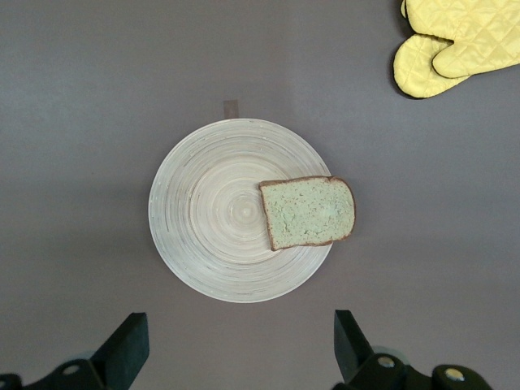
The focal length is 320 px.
Query: Which side of the fingers is the bread on, and how far over? Report lengths in inches.
Result: My estimate is 3.3 inches to the right.
Query: Relative to the gripper, how far over to the left or right is the plate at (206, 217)? Report lengths in inches.
Result: I'd say 3.3 inches to the left.
Query: Tell me the up/down offset of the bread relative to the end effector's line of sight in the wrist image. Report lengths in inches.
Result: Jog 0.6 inches up.
Query: Compute the distance along the gripper's forward axis from the finger tips to the bread. Report lengths in inches.
Result: Approx. 13.1 inches.
Query: What's the approach-axis offset to the plate from the fingertips? Report lengths in inches.
Result: Approximately 14.5 inches.
